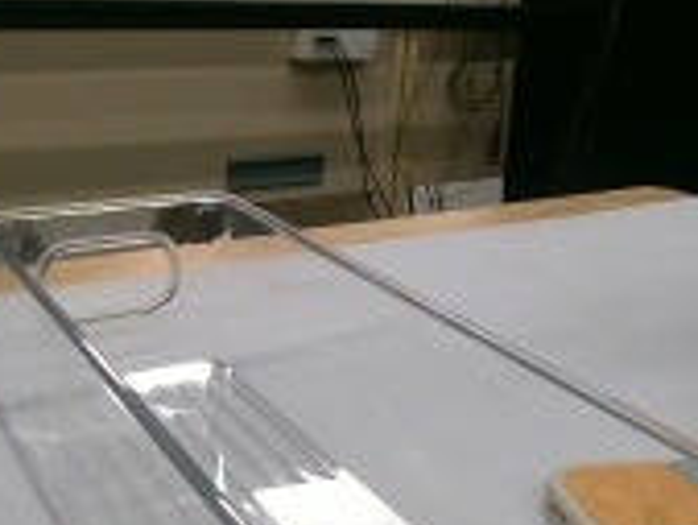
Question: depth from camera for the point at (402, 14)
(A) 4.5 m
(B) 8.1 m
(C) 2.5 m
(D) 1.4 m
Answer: D

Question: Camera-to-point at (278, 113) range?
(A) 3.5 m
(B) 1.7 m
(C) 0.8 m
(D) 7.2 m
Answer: B

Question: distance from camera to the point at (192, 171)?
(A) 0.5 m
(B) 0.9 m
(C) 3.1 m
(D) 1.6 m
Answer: D

